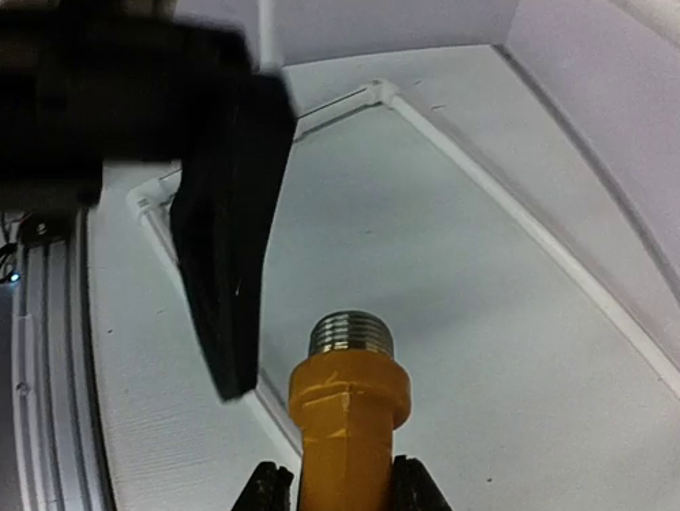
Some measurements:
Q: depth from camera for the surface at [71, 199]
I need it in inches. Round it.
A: about 5 inches
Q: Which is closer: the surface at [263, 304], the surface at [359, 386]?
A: the surface at [359, 386]
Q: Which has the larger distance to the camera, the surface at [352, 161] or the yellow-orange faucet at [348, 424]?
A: the surface at [352, 161]
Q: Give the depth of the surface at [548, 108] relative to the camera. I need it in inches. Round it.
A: about 28 inches
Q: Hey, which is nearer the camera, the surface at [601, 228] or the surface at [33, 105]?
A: the surface at [33, 105]
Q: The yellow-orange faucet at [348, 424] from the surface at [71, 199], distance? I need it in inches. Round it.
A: about 4 inches
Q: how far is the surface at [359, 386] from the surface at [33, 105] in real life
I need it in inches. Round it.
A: about 5 inches
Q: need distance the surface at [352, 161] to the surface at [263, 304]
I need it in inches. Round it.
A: about 9 inches
